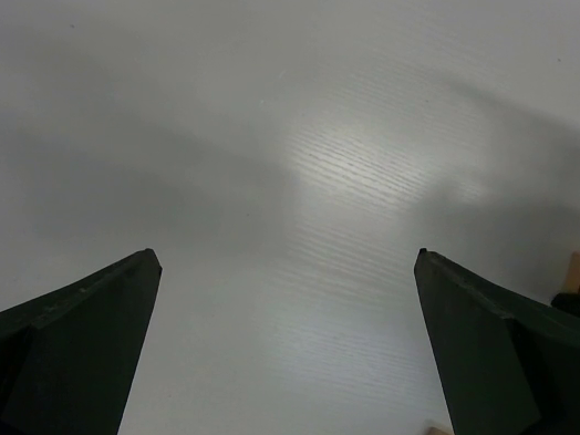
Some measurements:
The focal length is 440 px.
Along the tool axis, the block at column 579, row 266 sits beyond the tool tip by 9 centimetres.
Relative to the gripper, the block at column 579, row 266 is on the right.
